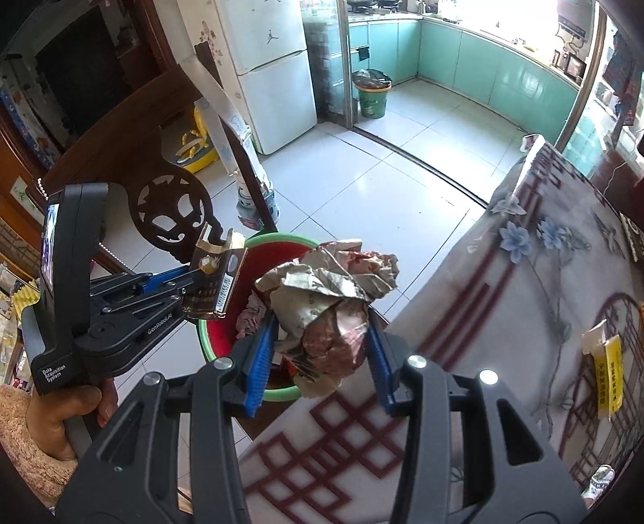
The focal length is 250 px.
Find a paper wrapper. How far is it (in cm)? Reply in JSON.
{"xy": [320, 293], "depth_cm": 11.1}
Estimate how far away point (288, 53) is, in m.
1.071
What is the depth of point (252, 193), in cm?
51.5
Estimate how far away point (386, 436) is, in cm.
17.7
